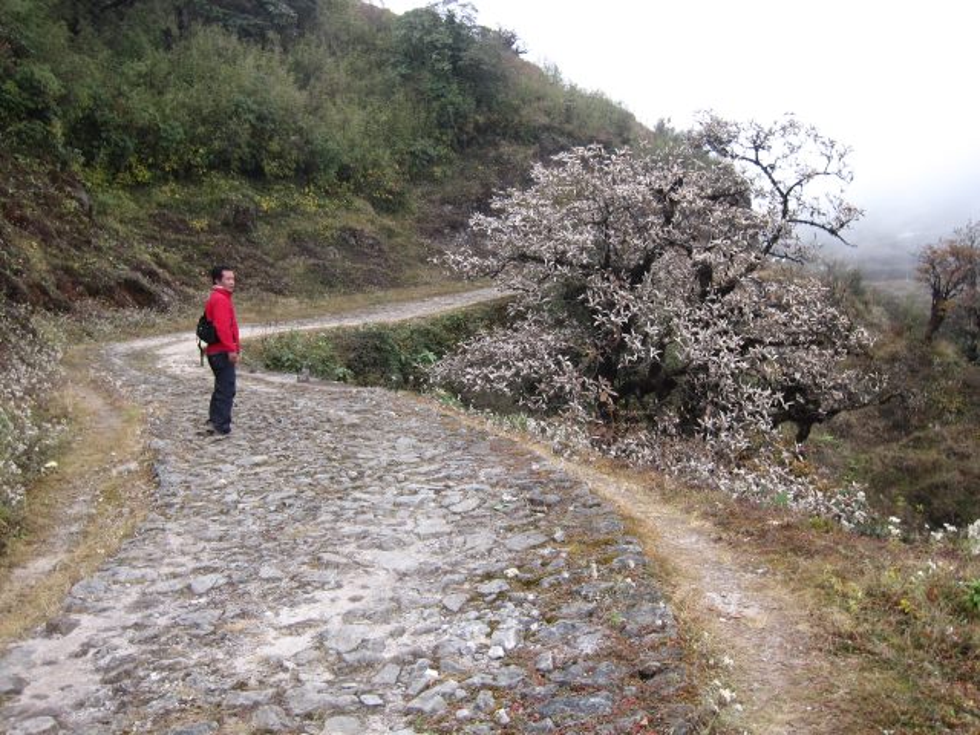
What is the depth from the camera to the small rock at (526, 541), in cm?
655.7
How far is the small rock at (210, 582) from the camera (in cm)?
595.7
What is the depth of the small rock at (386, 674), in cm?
468.0
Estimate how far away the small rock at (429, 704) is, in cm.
435.0
